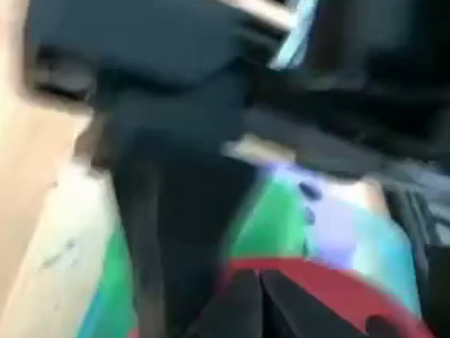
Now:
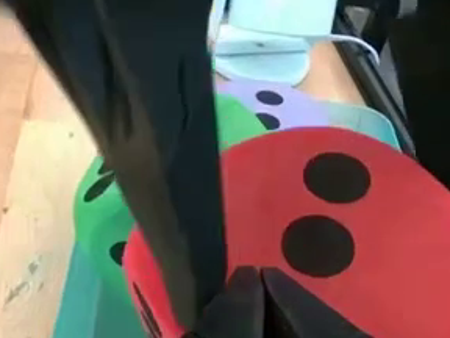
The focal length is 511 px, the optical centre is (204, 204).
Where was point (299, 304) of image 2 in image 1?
on the gripper
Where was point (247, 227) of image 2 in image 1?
out of view
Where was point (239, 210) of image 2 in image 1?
hidden
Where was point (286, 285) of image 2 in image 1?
on the gripper
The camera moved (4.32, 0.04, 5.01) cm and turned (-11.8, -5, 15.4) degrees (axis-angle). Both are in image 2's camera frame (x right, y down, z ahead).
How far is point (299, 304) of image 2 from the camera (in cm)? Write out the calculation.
Same point in image 1: it moves with the camera, so can't triangulate
Depth ≈ 8.5 cm
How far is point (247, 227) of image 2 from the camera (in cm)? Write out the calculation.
Same point in image 1: out of view, so can't triangulate
Depth ≈ 12.1 cm
